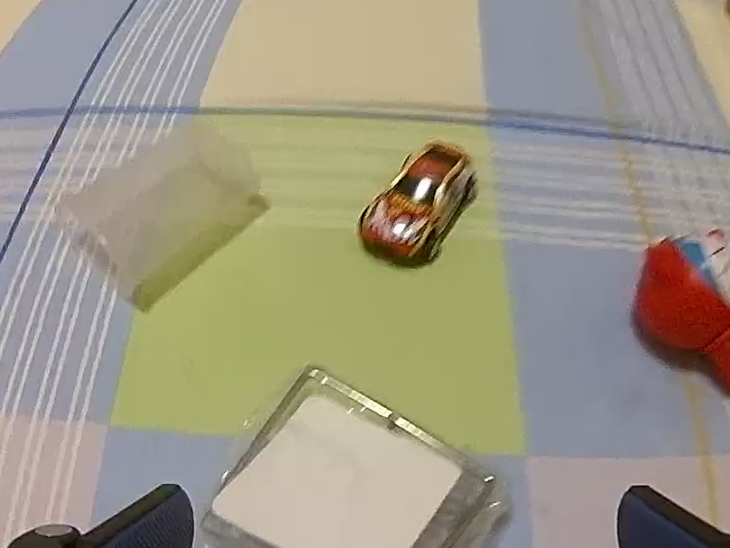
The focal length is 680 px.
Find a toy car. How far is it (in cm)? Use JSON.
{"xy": [408, 220], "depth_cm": 26.3}
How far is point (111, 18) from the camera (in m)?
0.354
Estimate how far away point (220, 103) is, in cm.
31.7
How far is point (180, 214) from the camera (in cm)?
25.5
